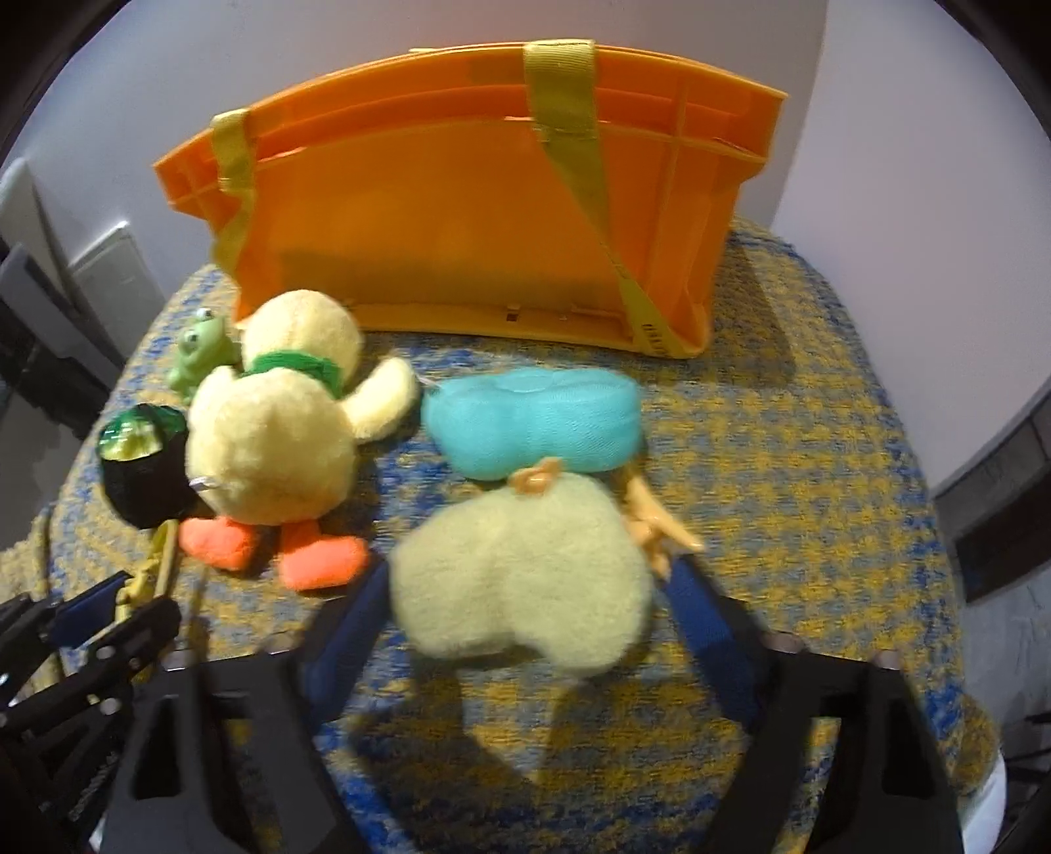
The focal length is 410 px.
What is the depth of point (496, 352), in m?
0.191
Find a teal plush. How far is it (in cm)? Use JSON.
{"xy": [532, 421], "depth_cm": 13.0}
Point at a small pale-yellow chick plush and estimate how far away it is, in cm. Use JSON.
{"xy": [525, 592], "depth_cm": 9.1}
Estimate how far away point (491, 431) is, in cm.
13.0
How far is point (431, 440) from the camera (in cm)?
16.5
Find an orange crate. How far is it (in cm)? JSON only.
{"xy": [460, 217], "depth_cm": 15.4}
